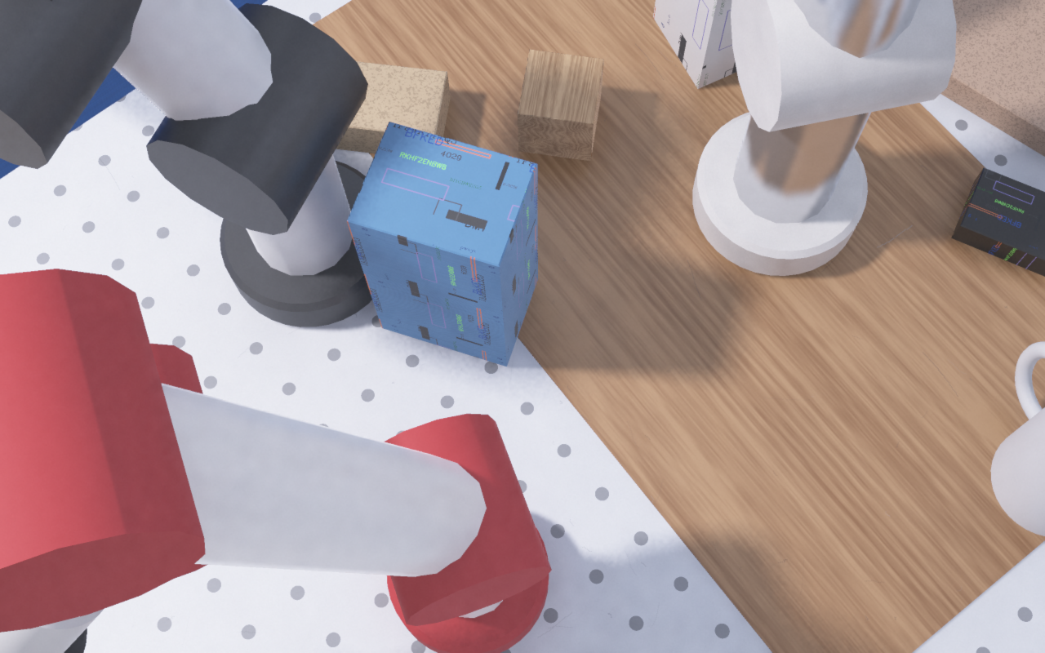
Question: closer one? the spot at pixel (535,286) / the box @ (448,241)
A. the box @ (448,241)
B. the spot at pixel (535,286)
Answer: A

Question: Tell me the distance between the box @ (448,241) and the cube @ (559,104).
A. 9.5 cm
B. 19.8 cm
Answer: B

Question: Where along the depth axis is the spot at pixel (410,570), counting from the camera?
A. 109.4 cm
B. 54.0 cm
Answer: B

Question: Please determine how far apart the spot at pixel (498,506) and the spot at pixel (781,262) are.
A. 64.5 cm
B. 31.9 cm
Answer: B

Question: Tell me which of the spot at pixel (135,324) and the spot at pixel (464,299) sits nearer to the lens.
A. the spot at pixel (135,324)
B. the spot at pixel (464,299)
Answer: A

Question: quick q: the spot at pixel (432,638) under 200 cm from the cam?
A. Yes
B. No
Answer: A

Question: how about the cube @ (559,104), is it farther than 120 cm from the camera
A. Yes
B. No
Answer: B

